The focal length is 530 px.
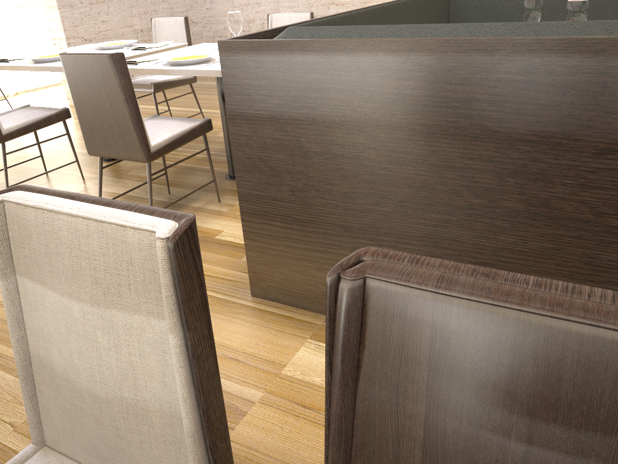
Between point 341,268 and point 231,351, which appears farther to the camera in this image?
point 231,351

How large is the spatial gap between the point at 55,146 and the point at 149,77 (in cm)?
97

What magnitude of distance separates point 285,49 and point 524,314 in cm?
134

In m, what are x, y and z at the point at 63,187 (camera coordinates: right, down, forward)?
(-1.59, -0.14, 3.46)

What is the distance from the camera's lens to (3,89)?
21.6ft

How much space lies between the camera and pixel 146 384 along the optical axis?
719mm

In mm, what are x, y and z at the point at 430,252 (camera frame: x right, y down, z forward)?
(377, 133, 1666)

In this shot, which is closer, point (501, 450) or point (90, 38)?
point (501, 450)

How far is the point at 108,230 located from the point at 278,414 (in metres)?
1.07

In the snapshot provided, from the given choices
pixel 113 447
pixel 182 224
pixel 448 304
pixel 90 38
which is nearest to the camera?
pixel 448 304

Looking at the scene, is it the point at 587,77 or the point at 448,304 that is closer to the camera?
the point at 448,304

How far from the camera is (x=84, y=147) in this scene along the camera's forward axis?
429 cm

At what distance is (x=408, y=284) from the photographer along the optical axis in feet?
1.60

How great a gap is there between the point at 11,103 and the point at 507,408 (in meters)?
7.00

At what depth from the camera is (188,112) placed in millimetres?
5196

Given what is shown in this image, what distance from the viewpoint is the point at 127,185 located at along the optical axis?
3420 millimetres

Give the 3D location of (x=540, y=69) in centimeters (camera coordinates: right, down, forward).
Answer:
(57, -34, 132)

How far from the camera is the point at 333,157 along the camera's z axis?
170 cm

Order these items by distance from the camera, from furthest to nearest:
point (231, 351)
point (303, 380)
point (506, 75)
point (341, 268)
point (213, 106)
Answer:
point (213, 106), point (231, 351), point (303, 380), point (506, 75), point (341, 268)

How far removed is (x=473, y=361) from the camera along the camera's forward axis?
0.47 meters

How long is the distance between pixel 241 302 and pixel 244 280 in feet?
0.53

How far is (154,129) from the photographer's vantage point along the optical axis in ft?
9.07

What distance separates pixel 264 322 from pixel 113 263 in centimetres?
134
